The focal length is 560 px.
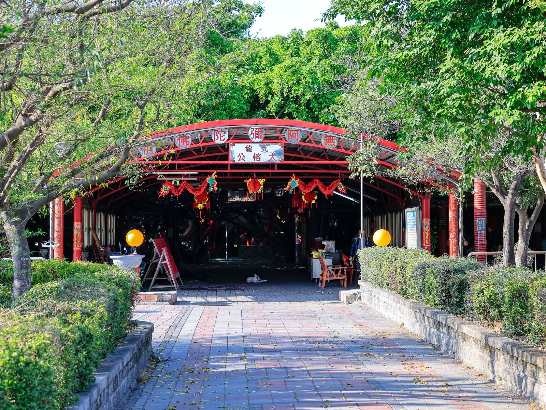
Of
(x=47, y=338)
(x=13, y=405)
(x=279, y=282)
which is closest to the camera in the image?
(x=13, y=405)

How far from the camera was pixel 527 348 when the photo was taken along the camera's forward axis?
5685 millimetres

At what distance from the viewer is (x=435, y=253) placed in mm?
24299

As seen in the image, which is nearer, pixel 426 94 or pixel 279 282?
pixel 426 94

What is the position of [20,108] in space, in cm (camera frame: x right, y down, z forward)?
(-277, -106, 614)

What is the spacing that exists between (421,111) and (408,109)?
126 centimetres

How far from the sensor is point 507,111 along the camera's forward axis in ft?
19.4

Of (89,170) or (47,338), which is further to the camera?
(89,170)

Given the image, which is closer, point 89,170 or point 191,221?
point 89,170

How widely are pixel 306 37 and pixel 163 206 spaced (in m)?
10.5

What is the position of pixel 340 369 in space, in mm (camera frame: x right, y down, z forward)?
(818, 1981, 6844)

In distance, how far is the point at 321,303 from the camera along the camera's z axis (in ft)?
44.8

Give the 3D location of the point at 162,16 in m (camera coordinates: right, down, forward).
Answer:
(-1.39, -2.37, 7.06)

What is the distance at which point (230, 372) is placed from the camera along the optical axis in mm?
6723

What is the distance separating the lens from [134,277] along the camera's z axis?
298 inches

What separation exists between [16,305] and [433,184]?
1157 centimetres

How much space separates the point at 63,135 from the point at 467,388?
537cm

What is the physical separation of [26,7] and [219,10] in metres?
3.20

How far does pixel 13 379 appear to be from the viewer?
304cm

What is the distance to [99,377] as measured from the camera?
4574 mm

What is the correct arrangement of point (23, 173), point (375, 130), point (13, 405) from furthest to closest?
point (375, 130) → point (23, 173) → point (13, 405)

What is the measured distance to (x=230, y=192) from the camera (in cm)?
2752

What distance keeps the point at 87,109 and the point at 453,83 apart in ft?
16.5
